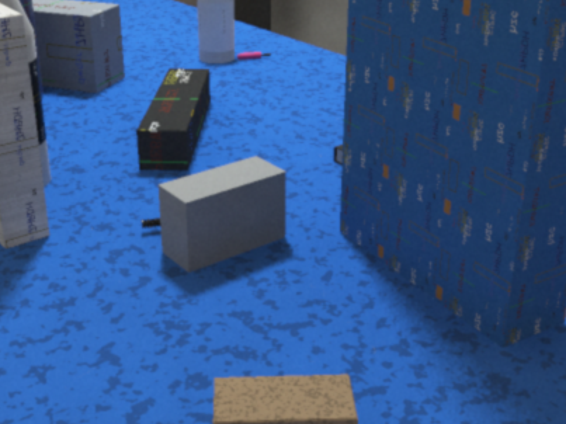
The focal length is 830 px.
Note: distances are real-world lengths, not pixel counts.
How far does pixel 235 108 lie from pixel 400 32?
1.332 feet

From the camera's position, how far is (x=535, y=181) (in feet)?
1.58

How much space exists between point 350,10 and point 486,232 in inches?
7.33

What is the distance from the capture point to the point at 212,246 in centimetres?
61.2

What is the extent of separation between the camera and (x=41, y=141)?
0.72 m

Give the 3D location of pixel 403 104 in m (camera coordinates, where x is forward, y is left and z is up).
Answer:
(0.555, -0.081, 0.072)

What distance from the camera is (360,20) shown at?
0.57 meters

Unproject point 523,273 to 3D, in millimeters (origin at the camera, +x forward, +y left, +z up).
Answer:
(508, -145, -37)

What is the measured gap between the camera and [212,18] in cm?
105.5

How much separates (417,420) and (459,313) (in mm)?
109

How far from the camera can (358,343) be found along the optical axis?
0.53m

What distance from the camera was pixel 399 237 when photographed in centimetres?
59.5

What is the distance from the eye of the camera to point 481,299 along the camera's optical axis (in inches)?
21.02
